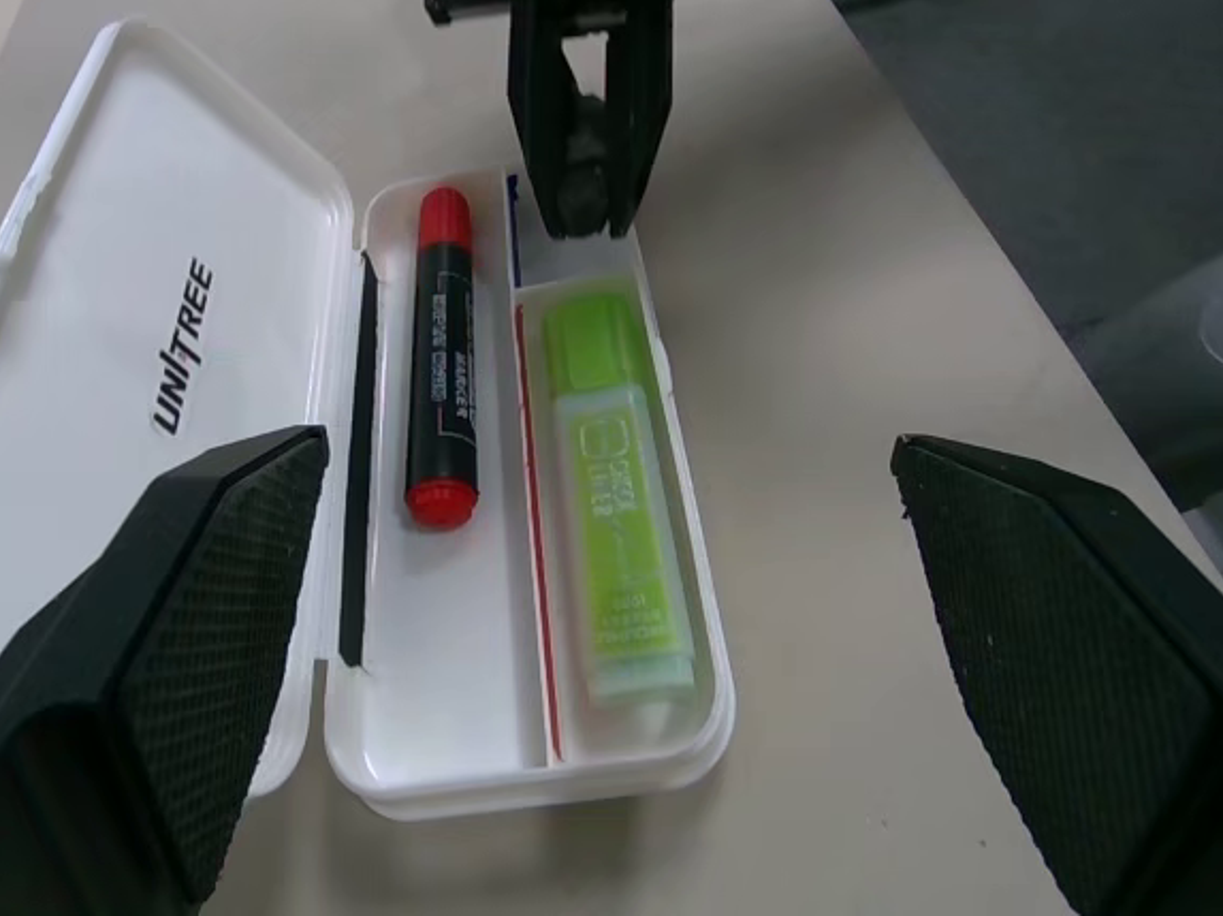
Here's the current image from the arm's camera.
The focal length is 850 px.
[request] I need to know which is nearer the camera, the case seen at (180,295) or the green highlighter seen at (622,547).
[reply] case
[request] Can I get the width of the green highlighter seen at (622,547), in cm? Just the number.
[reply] 2.6
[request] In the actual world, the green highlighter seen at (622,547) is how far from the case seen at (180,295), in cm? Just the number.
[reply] 11.8
